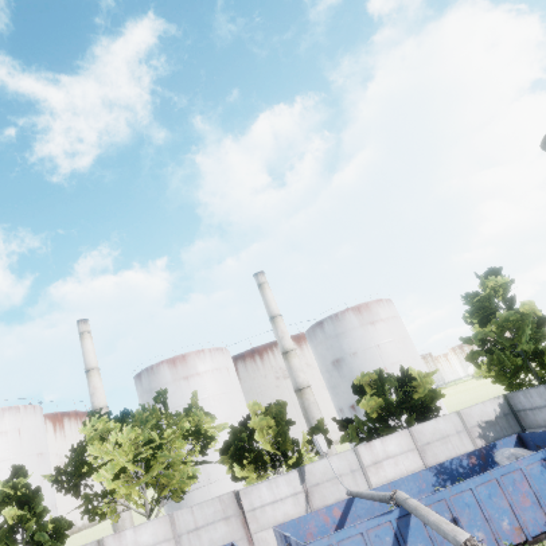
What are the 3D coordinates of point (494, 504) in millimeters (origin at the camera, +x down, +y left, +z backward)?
(7427, -6857, -14842)

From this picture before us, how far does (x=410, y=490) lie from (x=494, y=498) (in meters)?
4.30

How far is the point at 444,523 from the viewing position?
1251 centimetres

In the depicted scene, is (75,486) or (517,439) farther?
(75,486)

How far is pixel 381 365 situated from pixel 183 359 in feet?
80.9

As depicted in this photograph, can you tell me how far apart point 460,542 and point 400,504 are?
2670 millimetres

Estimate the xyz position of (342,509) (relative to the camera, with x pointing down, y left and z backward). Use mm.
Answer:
(9438, -2590, -17653)

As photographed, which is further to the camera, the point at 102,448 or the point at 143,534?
the point at 102,448

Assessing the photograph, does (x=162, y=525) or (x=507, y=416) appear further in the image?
(x=507, y=416)

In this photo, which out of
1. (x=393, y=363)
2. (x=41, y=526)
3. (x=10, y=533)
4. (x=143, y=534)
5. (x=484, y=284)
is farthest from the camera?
(x=393, y=363)

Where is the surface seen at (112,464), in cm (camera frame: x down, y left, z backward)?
(1044, 878, -2220)

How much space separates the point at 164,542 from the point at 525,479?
45.7ft

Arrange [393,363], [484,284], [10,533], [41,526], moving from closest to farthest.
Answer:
[10,533], [41,526], [484,284], [393,363]

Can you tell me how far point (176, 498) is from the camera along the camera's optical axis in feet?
73.4

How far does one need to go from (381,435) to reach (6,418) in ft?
133

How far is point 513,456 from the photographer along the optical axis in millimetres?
18811

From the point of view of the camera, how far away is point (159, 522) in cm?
1823

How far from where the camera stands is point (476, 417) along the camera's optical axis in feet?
77.7

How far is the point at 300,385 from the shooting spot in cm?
5312

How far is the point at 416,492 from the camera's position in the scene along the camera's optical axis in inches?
732

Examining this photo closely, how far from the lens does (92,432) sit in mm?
21689

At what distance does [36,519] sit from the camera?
823 inches

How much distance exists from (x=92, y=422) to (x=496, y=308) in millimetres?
24033
